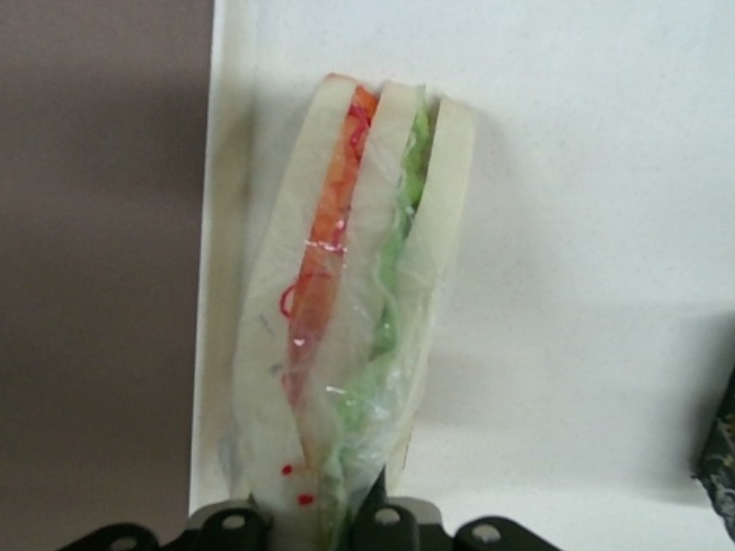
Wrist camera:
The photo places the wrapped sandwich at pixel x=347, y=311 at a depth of 5 inches.
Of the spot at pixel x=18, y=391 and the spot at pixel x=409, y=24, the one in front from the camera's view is the spot at pixel x=409, y=24.
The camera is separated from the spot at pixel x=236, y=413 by 5 inches.
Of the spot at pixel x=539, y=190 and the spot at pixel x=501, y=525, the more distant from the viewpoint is the spot at pixel x=539, y=190.
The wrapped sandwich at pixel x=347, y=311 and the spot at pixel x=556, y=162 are 4 inches apart.
